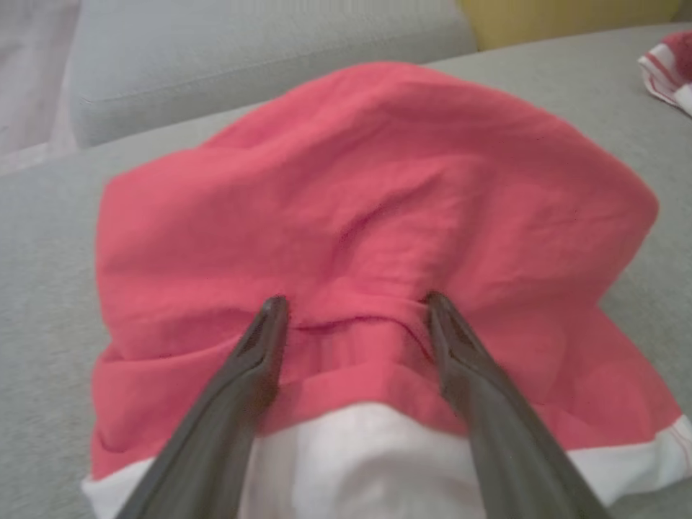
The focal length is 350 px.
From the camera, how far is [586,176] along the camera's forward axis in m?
0.098

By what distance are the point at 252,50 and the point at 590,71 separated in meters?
0.354

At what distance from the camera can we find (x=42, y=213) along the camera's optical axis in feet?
0.731

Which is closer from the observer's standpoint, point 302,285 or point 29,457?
point 302,285

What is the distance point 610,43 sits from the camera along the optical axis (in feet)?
1.093

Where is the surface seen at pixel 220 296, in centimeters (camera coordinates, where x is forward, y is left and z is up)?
(10.0, 3.5, -1.1)

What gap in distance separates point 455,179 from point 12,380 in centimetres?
20.1

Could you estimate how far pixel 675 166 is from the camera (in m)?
0.205

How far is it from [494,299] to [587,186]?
4.2 centimetres

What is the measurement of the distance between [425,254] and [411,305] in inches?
0.58

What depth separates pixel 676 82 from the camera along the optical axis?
242mm

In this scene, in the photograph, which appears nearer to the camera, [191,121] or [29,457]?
[29,457]

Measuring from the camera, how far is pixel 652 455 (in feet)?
0.334

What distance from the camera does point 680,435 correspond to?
0.367ft

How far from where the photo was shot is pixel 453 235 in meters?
0.097

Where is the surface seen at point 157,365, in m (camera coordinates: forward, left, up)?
(0.098, 0.053, -0.030)

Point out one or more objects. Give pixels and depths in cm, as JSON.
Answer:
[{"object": "red garment", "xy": [385, 181], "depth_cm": 9.6}]

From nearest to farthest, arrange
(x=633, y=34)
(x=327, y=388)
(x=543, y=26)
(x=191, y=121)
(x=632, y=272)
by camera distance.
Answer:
(x=327, y=388) → (x=632, y=272) → (x=191, y=121) → (x=633, y=34) → (x=543, y=26)
